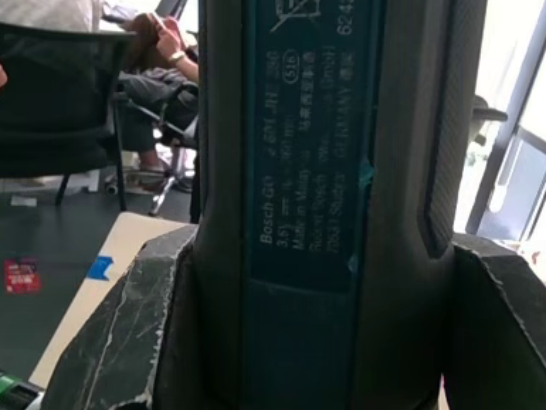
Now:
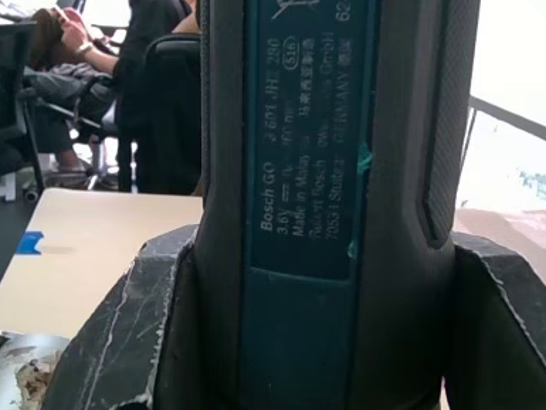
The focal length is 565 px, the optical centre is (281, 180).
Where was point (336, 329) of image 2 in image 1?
on the gripper
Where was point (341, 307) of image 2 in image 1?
on the gripper
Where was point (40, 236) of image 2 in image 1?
[113, 264]
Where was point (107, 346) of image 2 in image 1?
on the gripper
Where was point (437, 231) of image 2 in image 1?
on the gripper
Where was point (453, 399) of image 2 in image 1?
on the gripper
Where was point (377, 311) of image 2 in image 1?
on the gripper
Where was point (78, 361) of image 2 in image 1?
on the gripper
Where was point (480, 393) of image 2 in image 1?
on the gripper
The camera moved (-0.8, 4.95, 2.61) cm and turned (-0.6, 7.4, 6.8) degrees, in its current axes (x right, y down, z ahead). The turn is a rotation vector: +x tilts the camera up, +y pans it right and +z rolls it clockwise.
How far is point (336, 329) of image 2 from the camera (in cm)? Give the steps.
Same point in image 1: it moves with the camera, so can't triangulate
Depth by eye ≈ 7.0 cm
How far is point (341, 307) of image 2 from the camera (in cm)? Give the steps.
Same point in image 1: it moves with the camera, so can't triangulate
Depth by eye ≈ 6.9 cm
